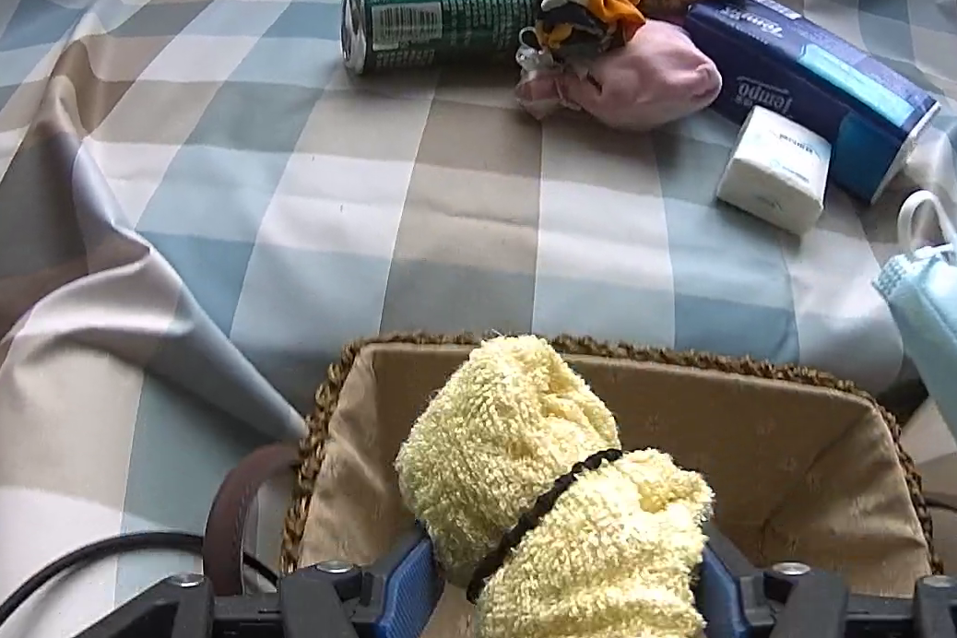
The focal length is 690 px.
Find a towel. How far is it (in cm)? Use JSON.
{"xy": [590, 629], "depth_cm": 11.0}
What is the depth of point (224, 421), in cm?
25.0
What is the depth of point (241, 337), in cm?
26.3
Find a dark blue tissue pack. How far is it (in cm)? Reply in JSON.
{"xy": [774, 59], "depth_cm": 37.3}
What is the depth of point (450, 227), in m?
0.30
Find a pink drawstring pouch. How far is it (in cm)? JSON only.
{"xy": [646, 84], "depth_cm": 34.4}
